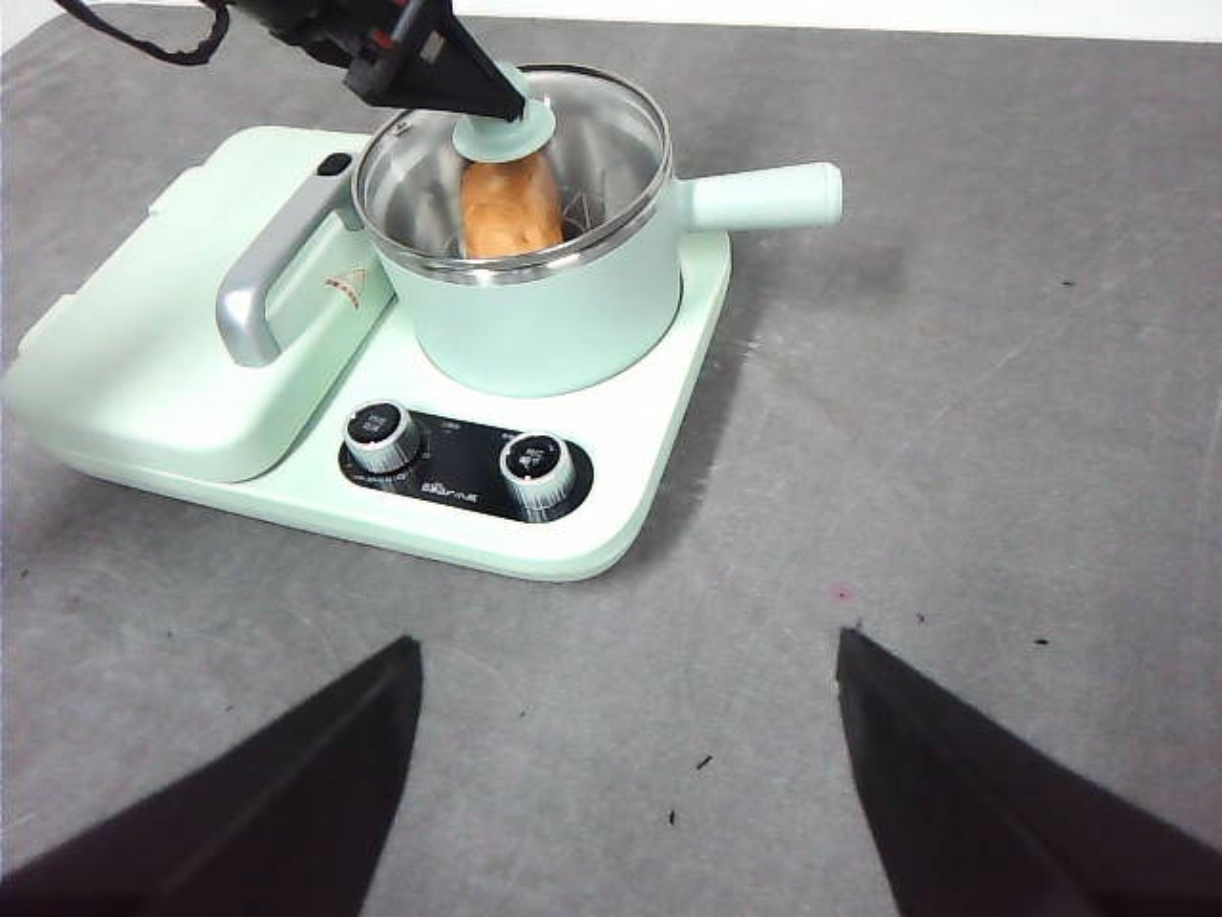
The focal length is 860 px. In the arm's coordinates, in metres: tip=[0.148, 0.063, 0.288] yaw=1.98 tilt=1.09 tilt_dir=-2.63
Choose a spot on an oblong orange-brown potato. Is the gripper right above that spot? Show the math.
Oblong orange-brown potato: at (506, 209)
Going straight down, the gripper lands: below the image
Error right in the image ≈ -0.081 m
Error up in the image ≈ 0.301 m
Image right, in the arm's axes = (cos(yaw), sin(yaw)) = (cos(1.98), sin(1.98)) = (-0.398, 0.917)
Image up, in the arm's axes = (-sin(yaw), cos(yaw)) = (-0.917, -0.398)
Move = error right × image right + error up × image up = -0.081 × (-0.398, 0.917) + 0.301 × (-0.917, -0.398) = (-0.244, -0.194) m
Goal = tip + move = (0.148, 0.063) + (-0.244, -0.194) = (-0.096, -0.131) m
Length of the move = √((-0.244)² + (-0.194)²) = 0.312 m
Lined up (within 0.02 m)? 0.312 ≥ 0.02, so no
